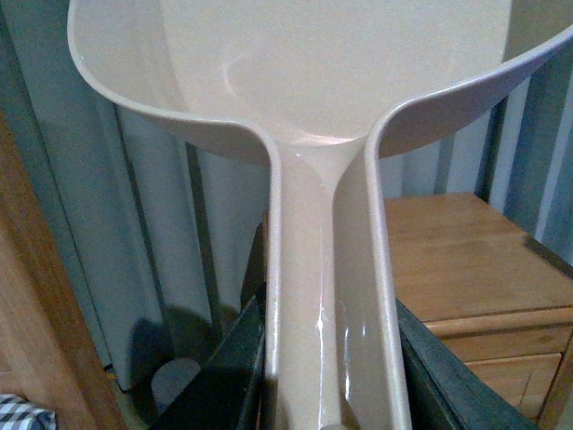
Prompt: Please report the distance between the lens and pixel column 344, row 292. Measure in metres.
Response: About 0.092 m

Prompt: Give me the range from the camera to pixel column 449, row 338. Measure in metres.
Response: About 0.509 m

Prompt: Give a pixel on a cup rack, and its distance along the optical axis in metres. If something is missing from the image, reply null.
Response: null

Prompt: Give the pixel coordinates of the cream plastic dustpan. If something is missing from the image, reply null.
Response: column 318, row 73

